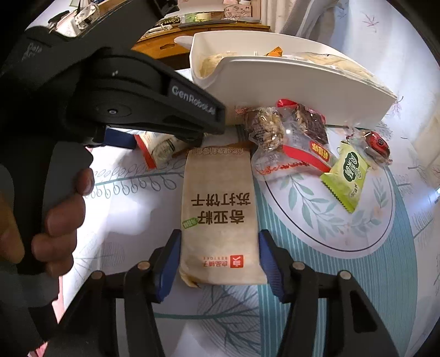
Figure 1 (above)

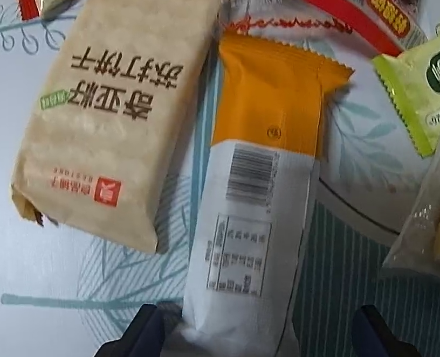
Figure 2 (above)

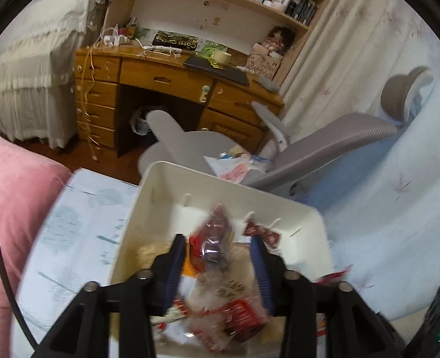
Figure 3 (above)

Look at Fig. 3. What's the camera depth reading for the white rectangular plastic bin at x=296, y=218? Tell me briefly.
Close to 34.2 cm.
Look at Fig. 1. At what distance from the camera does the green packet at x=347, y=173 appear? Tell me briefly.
Roughly 14.5 cm.
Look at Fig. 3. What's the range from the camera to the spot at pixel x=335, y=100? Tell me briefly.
The camera is 57.6 cm from the spot at pixel x=335, y=100.
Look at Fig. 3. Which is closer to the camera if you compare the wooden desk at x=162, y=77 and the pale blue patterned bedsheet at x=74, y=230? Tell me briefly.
the pale blue patterned bedsheet
